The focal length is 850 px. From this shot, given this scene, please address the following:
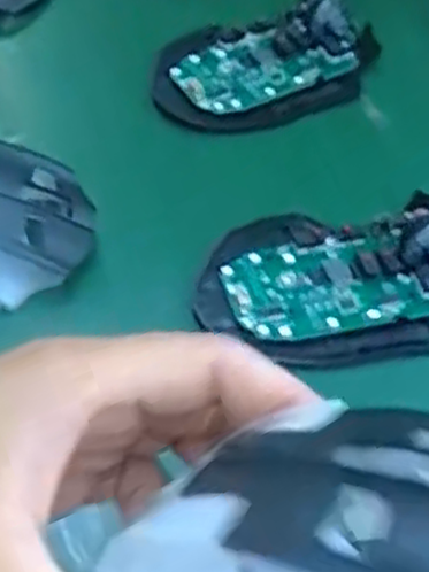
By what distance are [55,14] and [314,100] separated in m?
0.146

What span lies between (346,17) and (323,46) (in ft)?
0.067

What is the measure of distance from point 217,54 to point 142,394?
27.2 cm

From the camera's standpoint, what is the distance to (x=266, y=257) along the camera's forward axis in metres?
0.350

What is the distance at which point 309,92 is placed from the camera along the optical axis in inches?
16.64

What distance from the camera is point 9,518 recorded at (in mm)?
163

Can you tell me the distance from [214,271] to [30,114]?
183 mm

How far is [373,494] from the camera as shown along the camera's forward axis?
0.480 ft

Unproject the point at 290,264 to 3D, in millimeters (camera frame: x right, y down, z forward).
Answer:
(30, -8, 349)

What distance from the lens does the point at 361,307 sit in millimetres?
340

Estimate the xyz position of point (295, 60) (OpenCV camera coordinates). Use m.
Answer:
(0.039, -0.110, 0.425)

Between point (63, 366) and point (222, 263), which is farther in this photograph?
point (222, 263)

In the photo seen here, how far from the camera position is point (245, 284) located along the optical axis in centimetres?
34.0

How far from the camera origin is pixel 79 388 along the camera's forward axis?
180 mm

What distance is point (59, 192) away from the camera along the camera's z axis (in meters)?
0.345

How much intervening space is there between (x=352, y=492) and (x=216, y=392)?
55 mm

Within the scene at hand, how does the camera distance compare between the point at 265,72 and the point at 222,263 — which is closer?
the point at 222,263

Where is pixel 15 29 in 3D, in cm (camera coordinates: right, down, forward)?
(-10.5, -13.5, 45.0)

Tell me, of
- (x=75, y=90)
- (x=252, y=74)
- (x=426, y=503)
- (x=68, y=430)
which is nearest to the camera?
(x=426, y=503)

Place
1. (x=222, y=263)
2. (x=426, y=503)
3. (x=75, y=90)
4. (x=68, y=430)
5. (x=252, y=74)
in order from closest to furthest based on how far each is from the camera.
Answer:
1. (x=426, y=503)
2. (x=68, y=430)
3. (x=222, y=263)
4. (x=252, y=74)
5. (x=75, y=90)

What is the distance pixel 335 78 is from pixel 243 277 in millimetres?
139

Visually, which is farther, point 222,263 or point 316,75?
point 316,75

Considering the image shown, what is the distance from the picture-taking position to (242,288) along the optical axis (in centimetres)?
33.9
